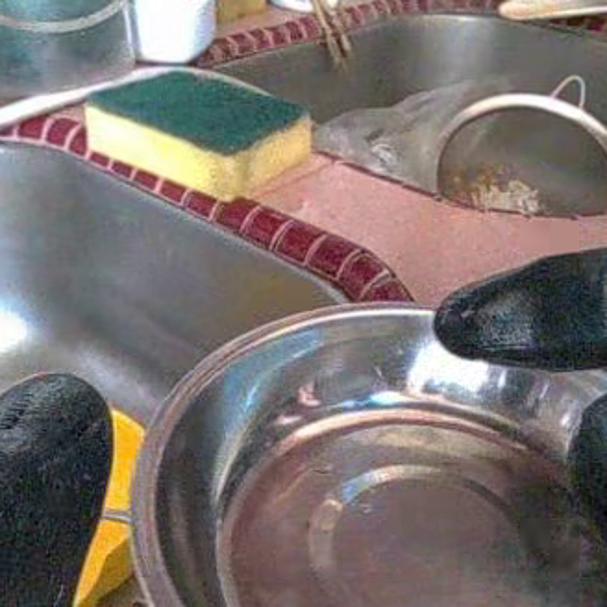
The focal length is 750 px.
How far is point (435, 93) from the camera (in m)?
0.689
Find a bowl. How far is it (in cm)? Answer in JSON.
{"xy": [371, 559], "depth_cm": 19.2}
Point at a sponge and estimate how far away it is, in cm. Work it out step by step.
Pixel: (219, 137)
Edges: (94, 94), (293, 164)
Size in the image = √((293 − 94)² + (164 − 94)²) = 211 px
Physical size ≈ 10.5 cm
Distance = focal length × physical size / size in the image = 750 × 10.5 / 211 = 37.3 cm
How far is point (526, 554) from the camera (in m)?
0.193
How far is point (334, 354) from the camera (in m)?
0.222
